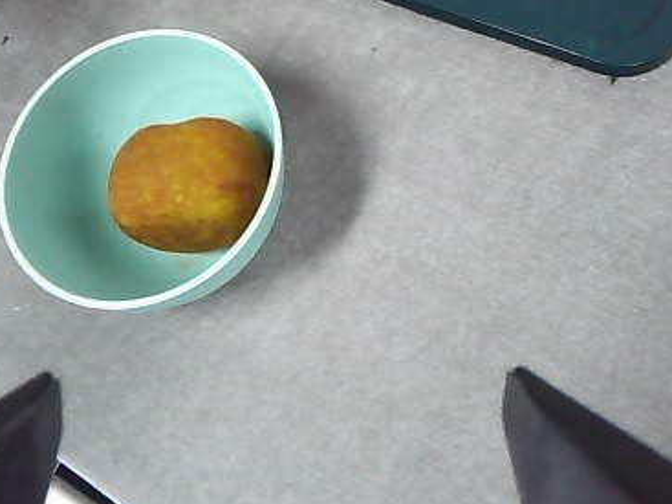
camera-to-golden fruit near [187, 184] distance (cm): 32.5
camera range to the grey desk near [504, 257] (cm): 33.8
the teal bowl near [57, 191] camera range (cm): 35.1
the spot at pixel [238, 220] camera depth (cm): 33.1
